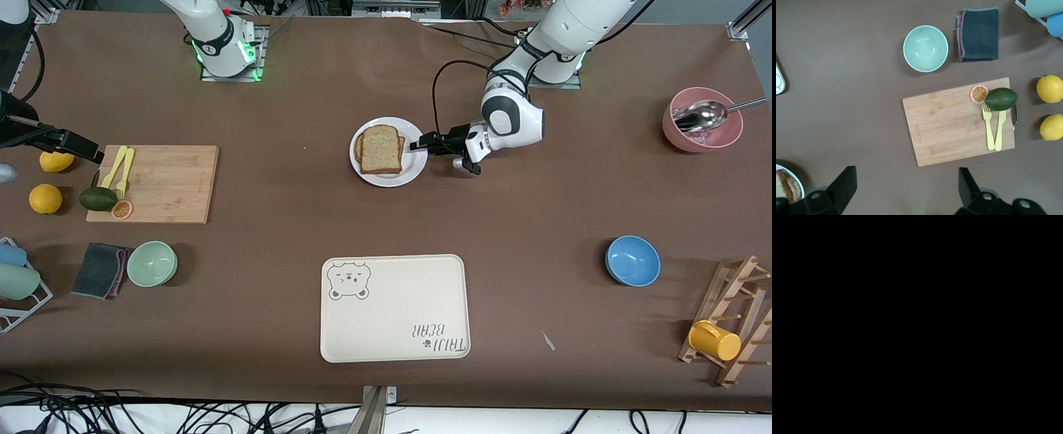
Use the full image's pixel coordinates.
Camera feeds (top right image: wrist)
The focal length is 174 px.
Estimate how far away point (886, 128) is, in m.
0.57
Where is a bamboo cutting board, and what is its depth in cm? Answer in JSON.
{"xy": [957, 121], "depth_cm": 55.0}
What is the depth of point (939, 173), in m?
0.61
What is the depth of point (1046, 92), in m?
0.50
